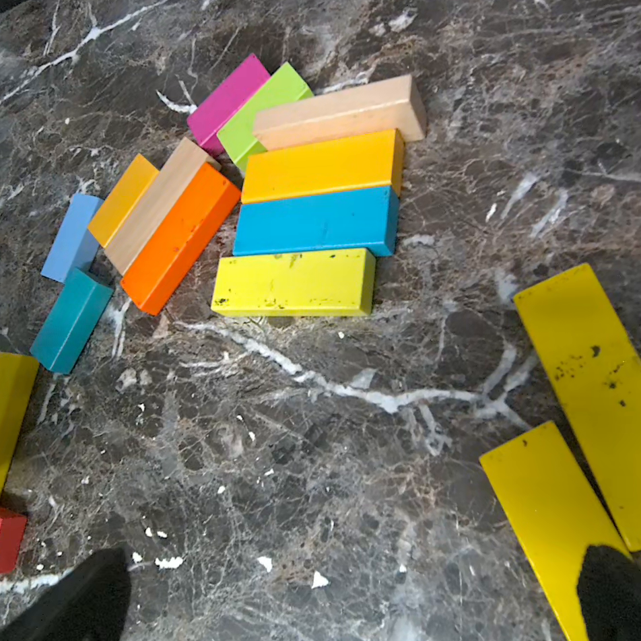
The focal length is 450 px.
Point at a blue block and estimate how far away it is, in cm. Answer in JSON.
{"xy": [338, 221], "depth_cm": 22.7}
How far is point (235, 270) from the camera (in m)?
0.247
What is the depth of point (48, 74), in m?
0.426
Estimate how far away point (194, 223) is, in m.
0.272
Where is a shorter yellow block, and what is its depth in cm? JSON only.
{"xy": [320, 283], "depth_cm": 22.2}
